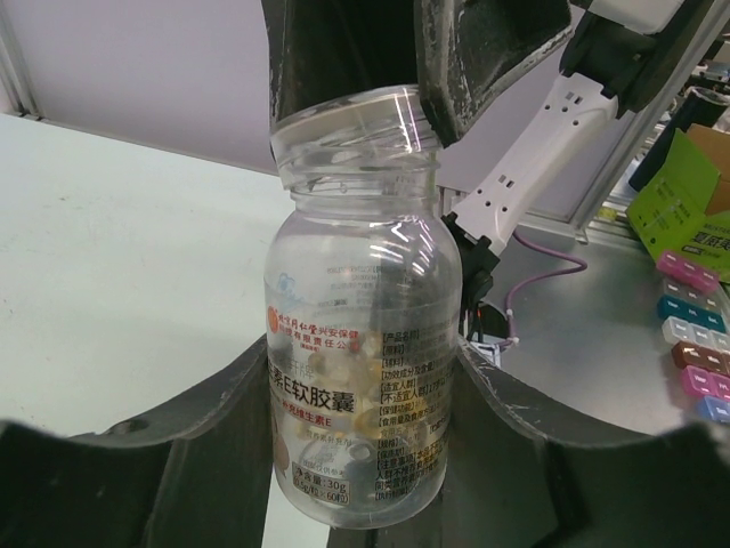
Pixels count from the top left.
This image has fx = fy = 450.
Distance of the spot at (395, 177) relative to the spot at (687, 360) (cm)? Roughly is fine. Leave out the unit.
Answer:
68
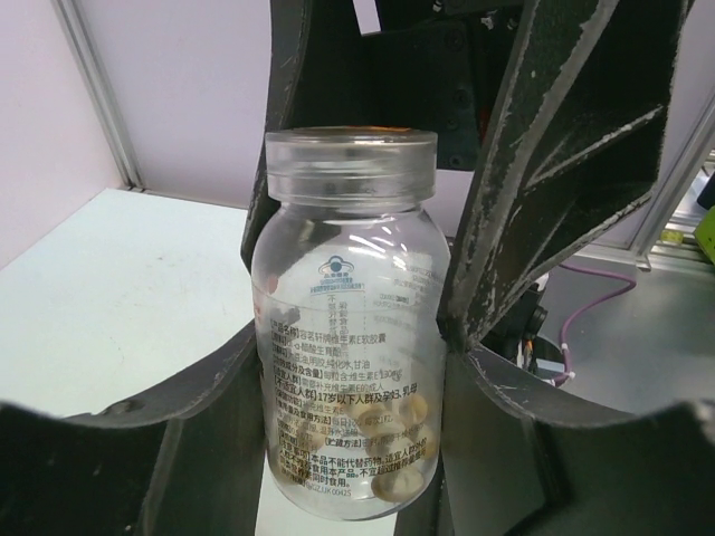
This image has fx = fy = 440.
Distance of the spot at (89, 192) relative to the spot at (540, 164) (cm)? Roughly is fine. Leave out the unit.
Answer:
95
